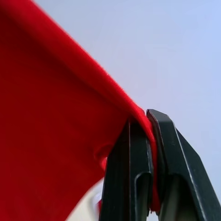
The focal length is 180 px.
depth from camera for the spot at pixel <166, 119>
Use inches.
2.9 inches

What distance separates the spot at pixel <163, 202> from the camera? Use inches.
2.4 inches

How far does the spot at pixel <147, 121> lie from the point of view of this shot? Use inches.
2.9 inches

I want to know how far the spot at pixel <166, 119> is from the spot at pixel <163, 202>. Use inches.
1.2 inches

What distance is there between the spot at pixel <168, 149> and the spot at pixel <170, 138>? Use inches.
0.2 inches

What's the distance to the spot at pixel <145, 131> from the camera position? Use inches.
2.7 inches

